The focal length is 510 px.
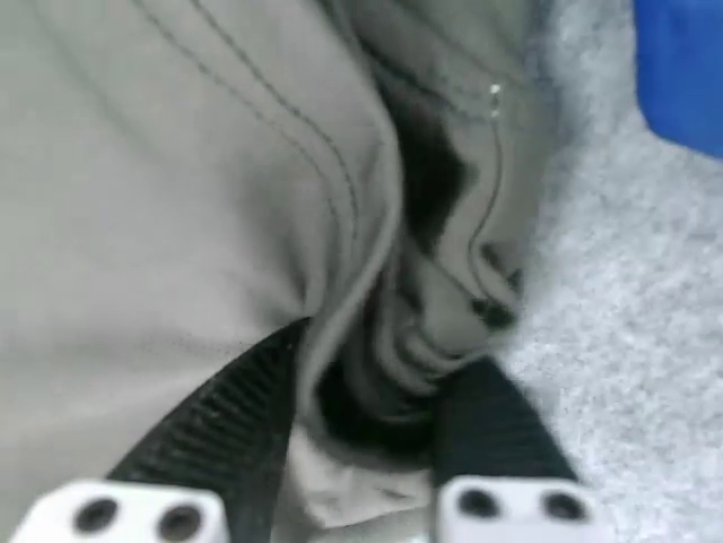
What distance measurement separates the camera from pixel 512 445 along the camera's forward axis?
3.44 inches

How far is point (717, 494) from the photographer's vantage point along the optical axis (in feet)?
0.43

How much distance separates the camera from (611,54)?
7.7 cm

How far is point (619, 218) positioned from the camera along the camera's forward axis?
9.3 cm

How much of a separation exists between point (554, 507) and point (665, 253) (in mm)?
51

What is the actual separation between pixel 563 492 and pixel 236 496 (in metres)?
0.05

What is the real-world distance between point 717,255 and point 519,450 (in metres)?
0.05

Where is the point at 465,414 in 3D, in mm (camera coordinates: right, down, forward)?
(21, 27, 95)

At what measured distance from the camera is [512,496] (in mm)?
76

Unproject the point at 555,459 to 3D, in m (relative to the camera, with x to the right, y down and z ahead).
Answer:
(0.033, 0.032, 0.084)

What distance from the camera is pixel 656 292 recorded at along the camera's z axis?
0.10 meters

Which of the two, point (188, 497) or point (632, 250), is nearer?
point (188, 497)

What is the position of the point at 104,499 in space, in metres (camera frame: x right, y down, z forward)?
(-0.036, 0.034, 0.074)

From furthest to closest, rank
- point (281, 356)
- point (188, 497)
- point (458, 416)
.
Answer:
point (281, 356) > point (458, 416) > point (188, 497)

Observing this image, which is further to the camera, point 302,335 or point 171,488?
point 302,335

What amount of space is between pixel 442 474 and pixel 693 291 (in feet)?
0.20

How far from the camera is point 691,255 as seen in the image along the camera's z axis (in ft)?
0.31

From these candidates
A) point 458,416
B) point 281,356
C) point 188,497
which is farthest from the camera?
point 281,356

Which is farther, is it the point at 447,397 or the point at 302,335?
the point at 302,335

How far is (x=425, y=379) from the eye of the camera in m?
0.11

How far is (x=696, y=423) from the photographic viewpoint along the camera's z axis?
119 mm

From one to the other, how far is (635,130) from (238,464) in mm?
85
